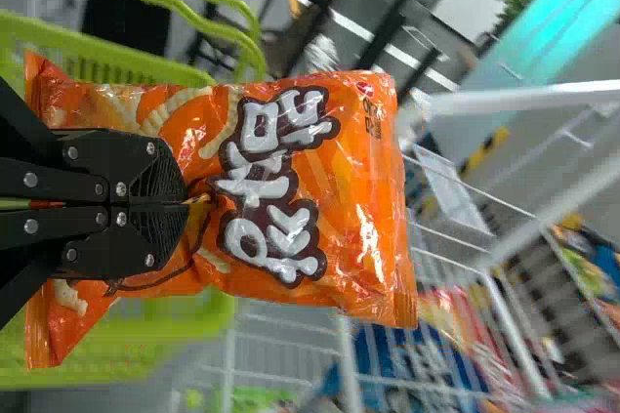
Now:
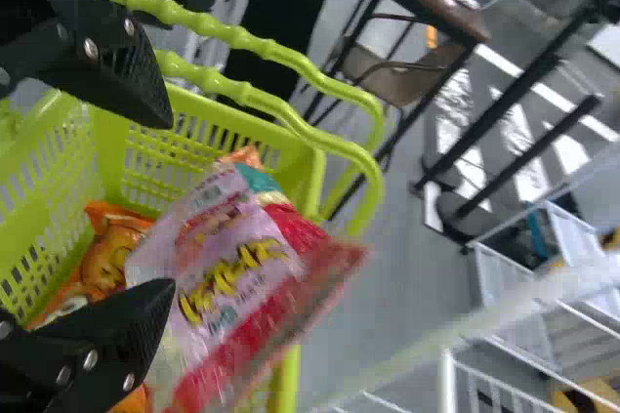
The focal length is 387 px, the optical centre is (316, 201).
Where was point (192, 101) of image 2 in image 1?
[59, 33]
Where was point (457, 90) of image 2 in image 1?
[326, 59]
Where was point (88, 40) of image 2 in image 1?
out of view
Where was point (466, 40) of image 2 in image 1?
out of view
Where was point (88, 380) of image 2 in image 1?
on the gripper
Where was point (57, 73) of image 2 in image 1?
on the gripper
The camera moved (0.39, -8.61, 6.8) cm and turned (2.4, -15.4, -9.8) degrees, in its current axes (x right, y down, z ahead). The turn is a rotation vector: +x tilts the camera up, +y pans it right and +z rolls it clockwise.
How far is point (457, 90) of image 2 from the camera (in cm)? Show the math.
In image 1: (326, 59)
Lens distortion: small
With the camera's turn undone = (326, 59) rotated by (-2.4, 15.4, 9.8) degrees = (456, 83)
Parallax in y = 83 - 90 = -7 px, too small to triangulate
Depth by eye ≈ 347.4 cm
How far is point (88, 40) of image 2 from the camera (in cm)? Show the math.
In image 1: out of view, so can't triangulate
Depth by eye ≈ 11.3 cm
